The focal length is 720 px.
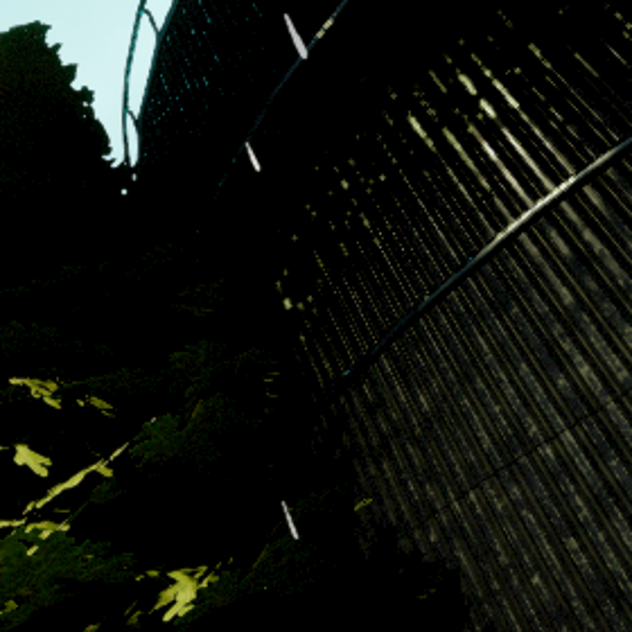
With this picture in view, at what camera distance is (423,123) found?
20.8 ft

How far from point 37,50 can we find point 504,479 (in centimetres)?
740

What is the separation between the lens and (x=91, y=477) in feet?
19.2

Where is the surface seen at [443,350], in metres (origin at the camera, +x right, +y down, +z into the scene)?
(0.98, 0.24, 6.06)

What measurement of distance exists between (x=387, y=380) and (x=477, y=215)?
1.62 metres

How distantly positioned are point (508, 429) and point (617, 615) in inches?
49.0

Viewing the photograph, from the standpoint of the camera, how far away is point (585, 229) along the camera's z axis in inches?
210

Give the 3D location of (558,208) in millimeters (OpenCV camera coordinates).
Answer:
(1718, -809, 5471)

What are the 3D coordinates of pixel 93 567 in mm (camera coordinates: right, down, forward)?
(-1271, 1398, 4158)

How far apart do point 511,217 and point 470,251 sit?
0.42 metres

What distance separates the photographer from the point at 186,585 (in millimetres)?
4608

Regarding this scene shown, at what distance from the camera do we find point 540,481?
17.9 feet

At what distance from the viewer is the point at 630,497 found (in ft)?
16.5

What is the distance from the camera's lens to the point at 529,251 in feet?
18.3

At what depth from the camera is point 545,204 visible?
5493 millimetres

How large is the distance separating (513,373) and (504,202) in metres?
1.29

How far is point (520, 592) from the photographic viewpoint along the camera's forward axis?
18.2 feet
